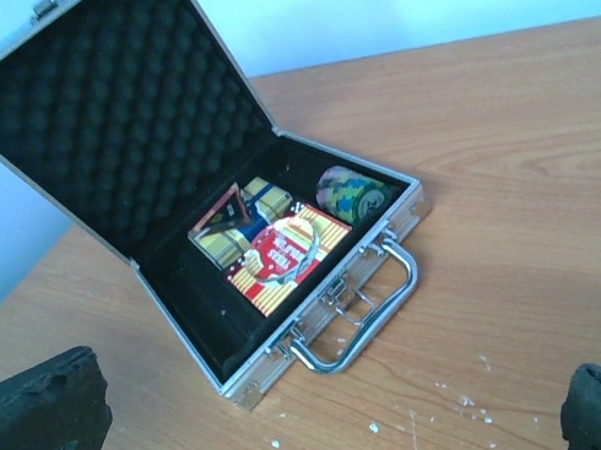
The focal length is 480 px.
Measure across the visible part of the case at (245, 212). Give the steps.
True size ~ 34.0 cm
Endpoints: (39, 5), (371, 339)
Apparent size = sqrt((371 - 39)**2 + (339 - 5)**2) = 471 px
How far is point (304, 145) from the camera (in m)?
0.459
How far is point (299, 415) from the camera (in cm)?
31.0
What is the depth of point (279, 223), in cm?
39.6
